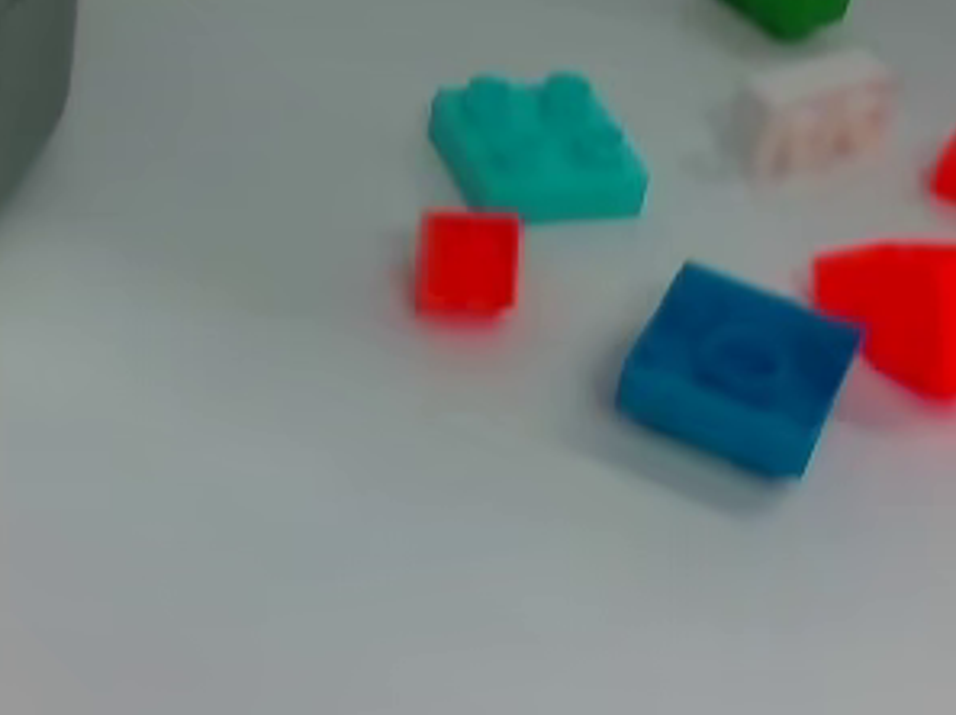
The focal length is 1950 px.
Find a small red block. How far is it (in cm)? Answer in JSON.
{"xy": [465, 249], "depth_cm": 32.5}
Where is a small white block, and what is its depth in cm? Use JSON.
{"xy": [815, 114], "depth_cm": 37.2}
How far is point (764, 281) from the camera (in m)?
0.348
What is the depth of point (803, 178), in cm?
37.5
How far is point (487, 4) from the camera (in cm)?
41.2
